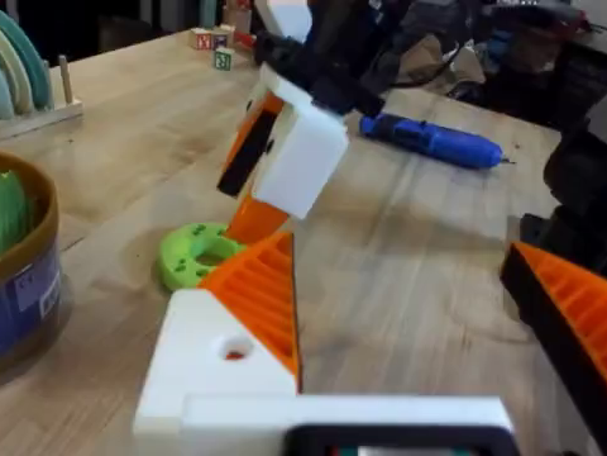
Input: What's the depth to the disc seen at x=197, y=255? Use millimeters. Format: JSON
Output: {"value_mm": 406}
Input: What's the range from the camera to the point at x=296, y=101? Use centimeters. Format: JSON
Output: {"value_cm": 26}
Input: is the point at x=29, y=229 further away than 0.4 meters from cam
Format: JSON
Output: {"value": false}
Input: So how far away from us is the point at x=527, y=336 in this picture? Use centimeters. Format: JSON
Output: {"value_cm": 41}
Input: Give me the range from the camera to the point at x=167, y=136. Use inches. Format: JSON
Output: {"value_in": 23}
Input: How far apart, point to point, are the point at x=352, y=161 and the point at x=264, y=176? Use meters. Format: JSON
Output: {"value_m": 0.37}
